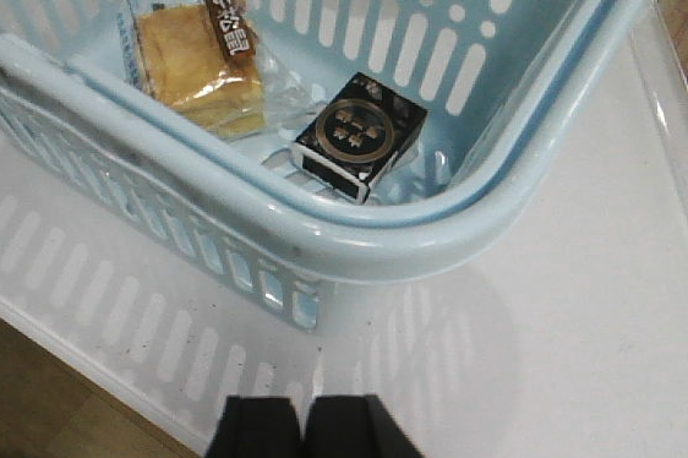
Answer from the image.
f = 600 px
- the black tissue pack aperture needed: 7.4 cm
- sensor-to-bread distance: 35.3 cm
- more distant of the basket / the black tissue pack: The black tissue pack
